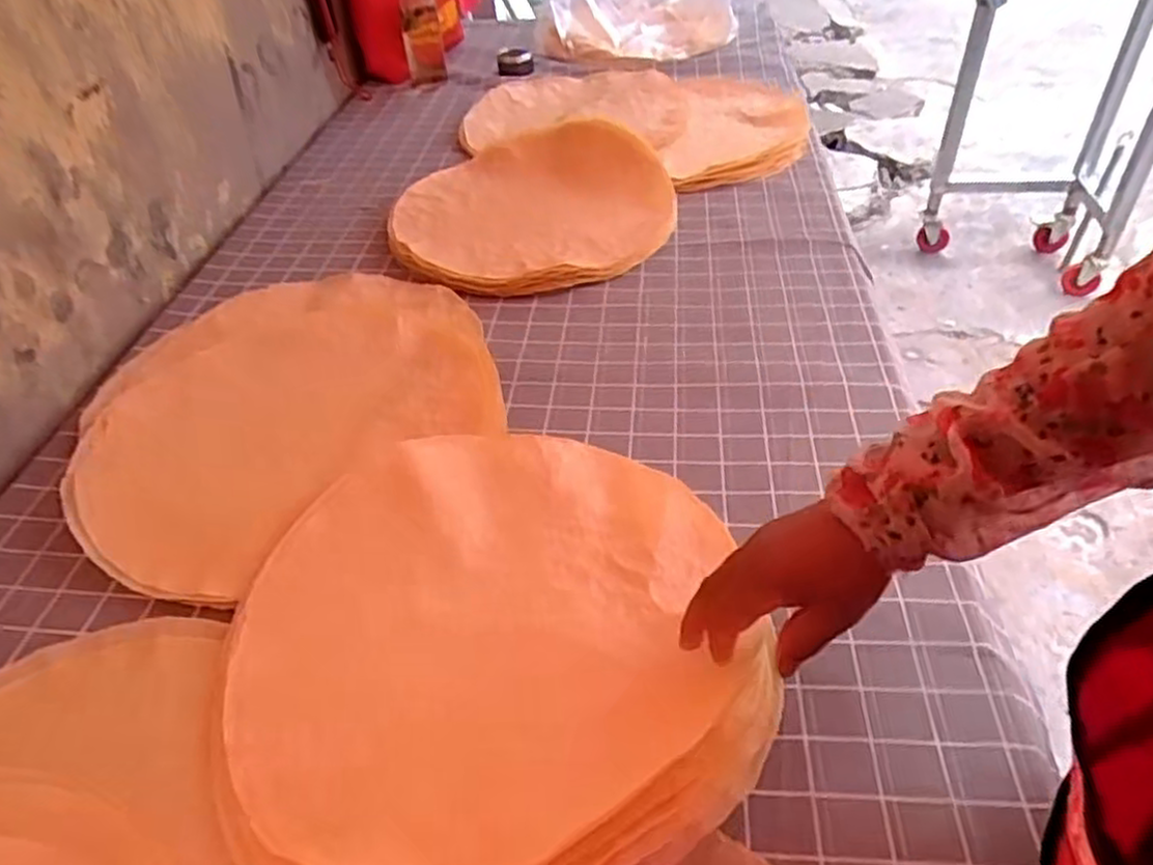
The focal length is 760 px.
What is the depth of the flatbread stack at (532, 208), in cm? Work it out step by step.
Endpoints: (392, 255), (671, 179)
True size: about 36.7 cm
Size in pixels = sqrt((671 - 392)^2 + (255 - 179)^2) = 289 px
Depth = focal length * true size / size in pixels = 760 * 36.7 / 289 = 96.5 cm
